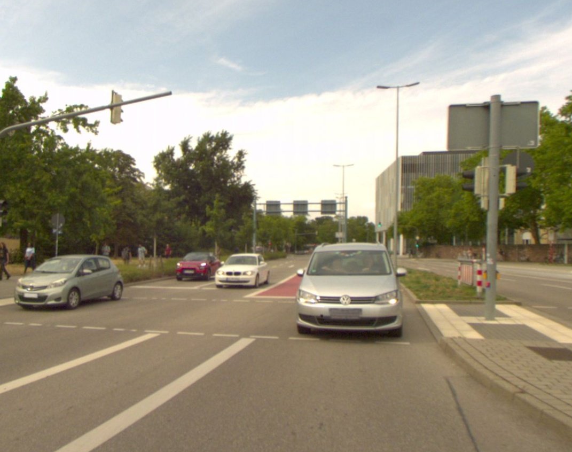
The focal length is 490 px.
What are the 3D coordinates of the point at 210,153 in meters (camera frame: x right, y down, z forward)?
(-11.96, -10.81, 72.29)

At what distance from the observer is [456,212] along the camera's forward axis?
6913 centimetres

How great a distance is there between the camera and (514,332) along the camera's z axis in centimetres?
995

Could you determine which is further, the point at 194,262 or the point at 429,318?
the point at 194,262

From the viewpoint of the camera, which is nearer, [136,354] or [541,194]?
[136,354]

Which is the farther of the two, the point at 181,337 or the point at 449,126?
the point at 449,126

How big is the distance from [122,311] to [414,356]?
8261 millimetres

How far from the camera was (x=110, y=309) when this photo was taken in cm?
1333

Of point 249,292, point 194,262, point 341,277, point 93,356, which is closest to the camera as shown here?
point 93,356

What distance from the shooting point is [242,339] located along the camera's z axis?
355 inches

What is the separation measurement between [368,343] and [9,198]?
2428cm

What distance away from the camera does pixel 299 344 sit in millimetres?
8613

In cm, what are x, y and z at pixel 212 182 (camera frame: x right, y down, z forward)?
(-1103, -605, 6825)

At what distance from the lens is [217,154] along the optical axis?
240ft

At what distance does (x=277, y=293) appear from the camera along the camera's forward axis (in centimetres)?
1793

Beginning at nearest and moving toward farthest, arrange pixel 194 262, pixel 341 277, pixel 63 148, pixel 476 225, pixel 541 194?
pixel 341 277 → pixel 194 262 → pixel 63 148 → pixel 541 194 → pixel 476 225

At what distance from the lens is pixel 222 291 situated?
18450mm

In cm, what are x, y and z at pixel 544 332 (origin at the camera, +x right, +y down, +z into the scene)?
(460, 202, 1009)

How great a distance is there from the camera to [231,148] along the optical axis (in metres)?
72.8

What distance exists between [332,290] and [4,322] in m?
7.80

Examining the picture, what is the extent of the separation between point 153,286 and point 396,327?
44.3 feet

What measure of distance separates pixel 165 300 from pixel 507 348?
10.4 metres

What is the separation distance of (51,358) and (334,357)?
4.48 meters
